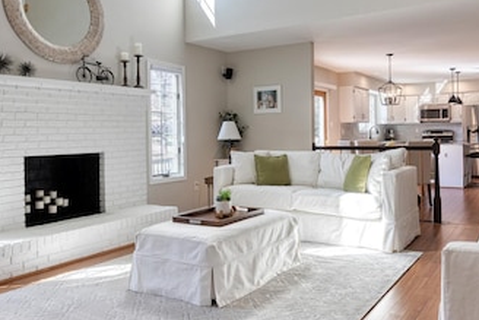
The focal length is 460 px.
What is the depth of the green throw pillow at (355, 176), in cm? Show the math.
Opposite edges: (361, 154), (353, 193)
Real span ≈ 39.7 cm
Span in the image = sqrt((361 - 353)^2 + (193 - 154)^2) = 40 px
Distance = focal length * real span / span in the image = 460 * 39.7 / 40 = 456.6 cm
